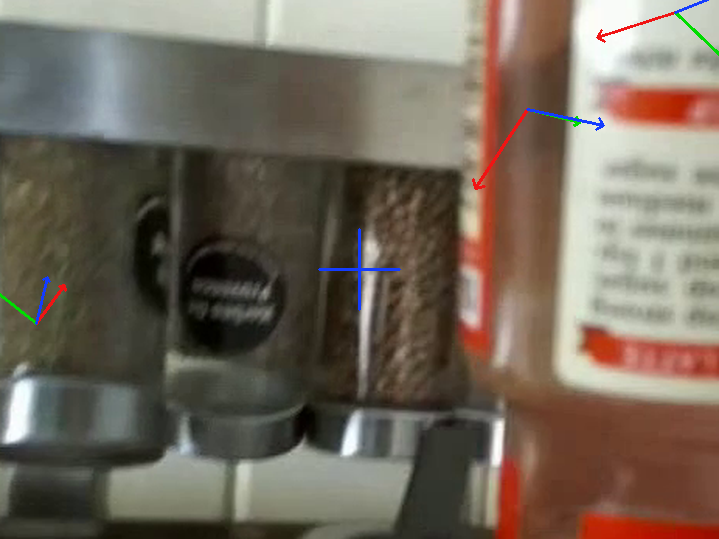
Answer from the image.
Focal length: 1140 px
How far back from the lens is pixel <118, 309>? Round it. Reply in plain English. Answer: The estimated depth of pixel <118, 309> from the camera is 28 cm.
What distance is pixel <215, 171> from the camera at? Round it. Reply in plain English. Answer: The camera is separated from pixel <215, 171> by 28 cm.
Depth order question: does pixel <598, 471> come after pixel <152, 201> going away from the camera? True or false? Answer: False
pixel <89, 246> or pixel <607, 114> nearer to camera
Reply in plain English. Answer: Of the two, pixel <89, 246> and pixel <607, 114>, the one nearest the camera is pixel <607, 114>.
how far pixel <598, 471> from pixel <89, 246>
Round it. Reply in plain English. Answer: The distance of pixel <598, 471> from pixel <89, 246> is about 19 cm.
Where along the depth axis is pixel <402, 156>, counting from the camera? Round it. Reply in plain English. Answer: Pixel <402, 156> lies at roughly 27 cm from the camera.
